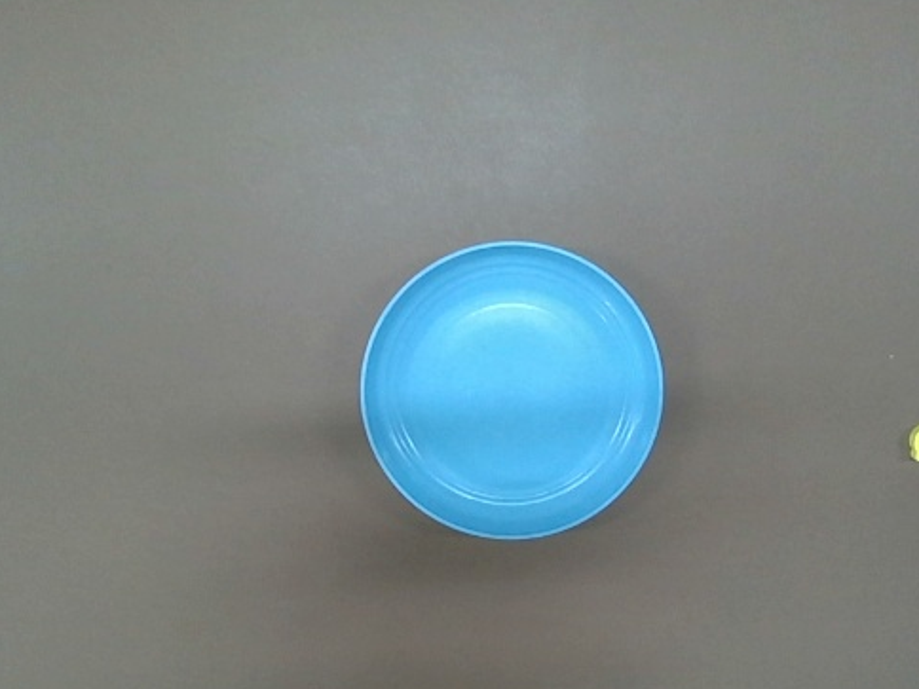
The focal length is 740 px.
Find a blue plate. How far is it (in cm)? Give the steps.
Position in the image: (515, 382)
Edges: (361, 390), (661, 390)
Size in the image = 661 − 361 = 300 px
Physical size ≈ 19.5 cm
Depth = focal length × physical size ÷ size in the image = 740 × 19.5 ÷ 300 = 48.1 cm
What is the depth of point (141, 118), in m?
0.460
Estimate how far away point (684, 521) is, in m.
0.525
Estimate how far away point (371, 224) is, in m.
0.477
